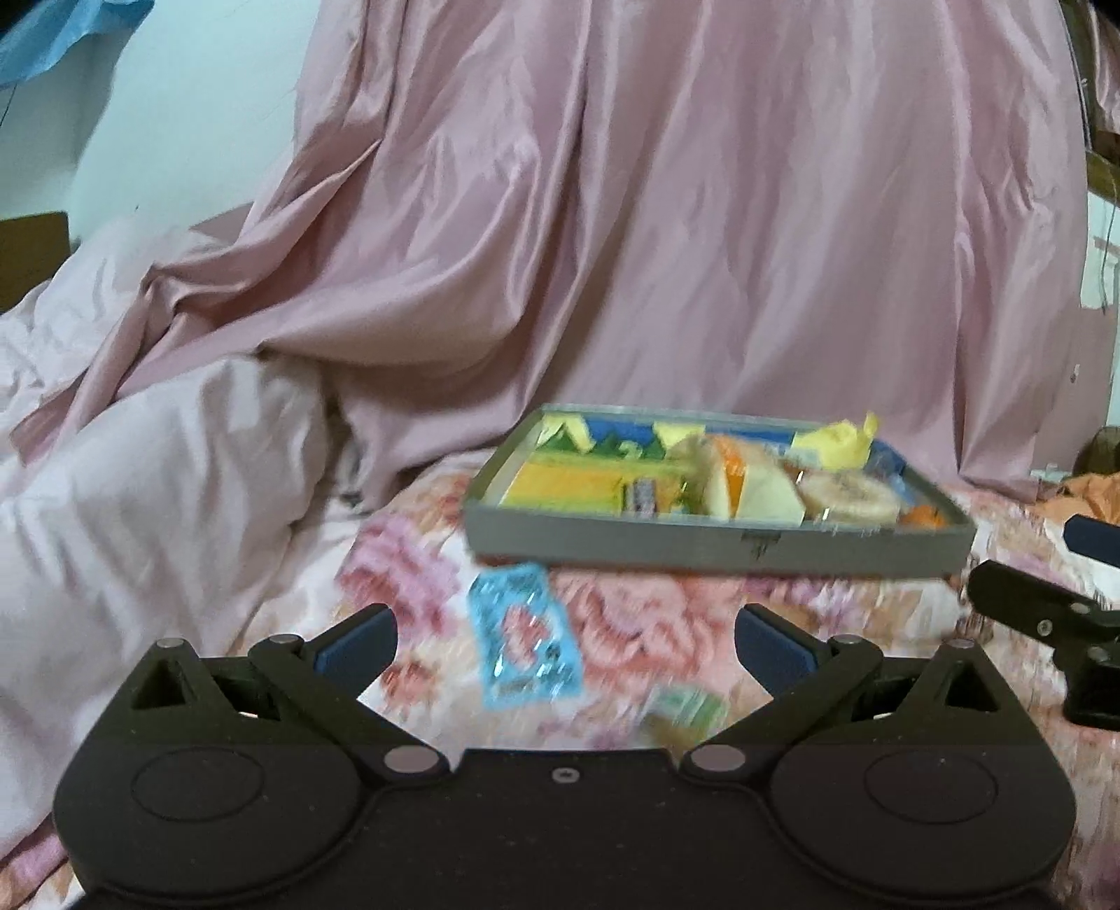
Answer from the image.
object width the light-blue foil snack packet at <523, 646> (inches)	2.4
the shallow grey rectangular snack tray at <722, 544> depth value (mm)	302
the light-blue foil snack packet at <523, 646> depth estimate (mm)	323
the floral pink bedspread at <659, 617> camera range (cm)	33.6
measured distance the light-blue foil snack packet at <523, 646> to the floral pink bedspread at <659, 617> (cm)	9.1
